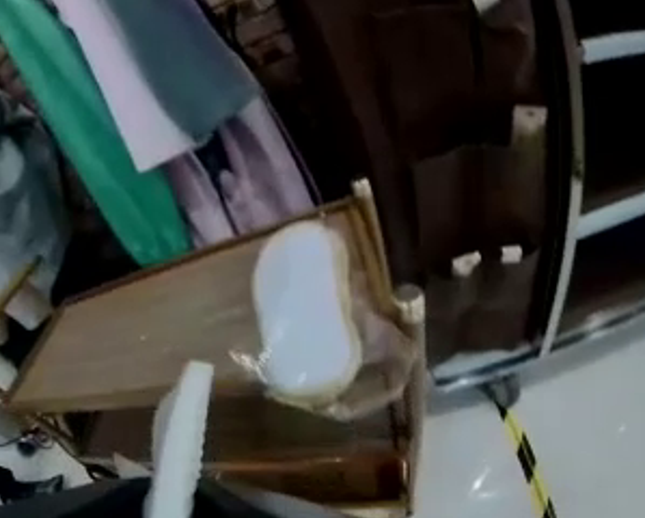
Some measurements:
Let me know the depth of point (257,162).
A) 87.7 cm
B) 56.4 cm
B) 56.4 cm
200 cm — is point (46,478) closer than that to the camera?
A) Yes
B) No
A) Yes
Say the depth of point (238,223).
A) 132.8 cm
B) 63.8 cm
B) 63.8 cm
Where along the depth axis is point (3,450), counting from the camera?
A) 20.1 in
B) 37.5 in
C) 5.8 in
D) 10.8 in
B) 37.5 in
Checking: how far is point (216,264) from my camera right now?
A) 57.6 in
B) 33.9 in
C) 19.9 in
C) 19.9 in
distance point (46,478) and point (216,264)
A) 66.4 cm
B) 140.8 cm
B) 140.8 cm
